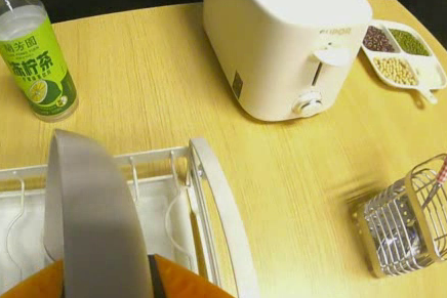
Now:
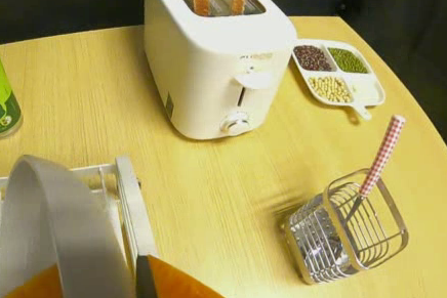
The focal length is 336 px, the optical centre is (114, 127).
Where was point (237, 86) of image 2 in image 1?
[314, 62]
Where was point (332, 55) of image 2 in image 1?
[394, 36]
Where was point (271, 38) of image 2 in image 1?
[346, 13]
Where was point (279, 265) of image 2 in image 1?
[350, 257]
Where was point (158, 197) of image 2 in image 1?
[226, 182]
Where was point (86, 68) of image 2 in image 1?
[144, 46]
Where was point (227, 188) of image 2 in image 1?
[299, 174]
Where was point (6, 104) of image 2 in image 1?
[62, 84]
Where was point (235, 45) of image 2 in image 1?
[311, 19]
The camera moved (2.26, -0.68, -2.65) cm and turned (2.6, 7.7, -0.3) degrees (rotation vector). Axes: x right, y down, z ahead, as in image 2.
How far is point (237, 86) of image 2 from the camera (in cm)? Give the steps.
Match in image 1: (314, 62)
Lens distortion: too large to triangulate
Depth by eye ≈ 31.1 cm
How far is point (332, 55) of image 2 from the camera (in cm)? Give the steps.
Match in image 1: (394, 36)
Lens distortion: too large to triangulate
Depth by eye ≈ 46.6 cm
